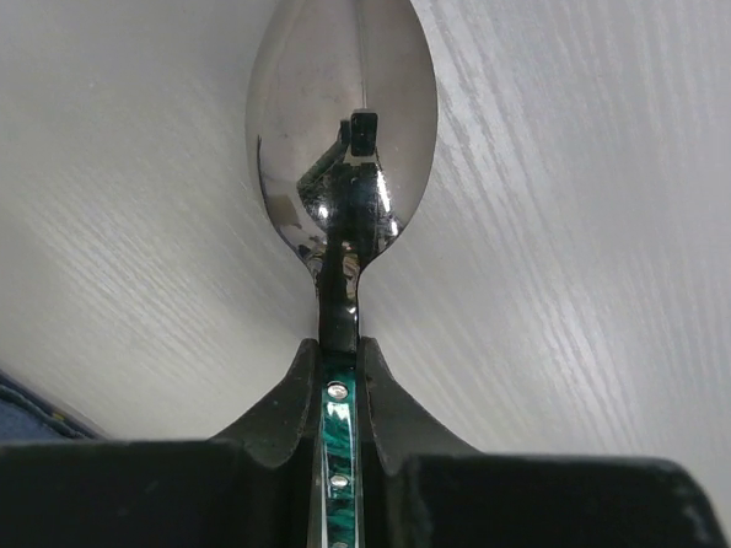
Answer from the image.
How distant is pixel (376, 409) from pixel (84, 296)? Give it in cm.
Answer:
9.8
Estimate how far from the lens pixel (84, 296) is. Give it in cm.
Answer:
13.7
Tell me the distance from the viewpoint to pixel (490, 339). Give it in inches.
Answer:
6.3
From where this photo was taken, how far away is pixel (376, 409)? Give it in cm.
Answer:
9.1
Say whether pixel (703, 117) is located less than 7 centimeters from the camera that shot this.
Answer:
no
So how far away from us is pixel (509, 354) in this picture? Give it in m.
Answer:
0.166
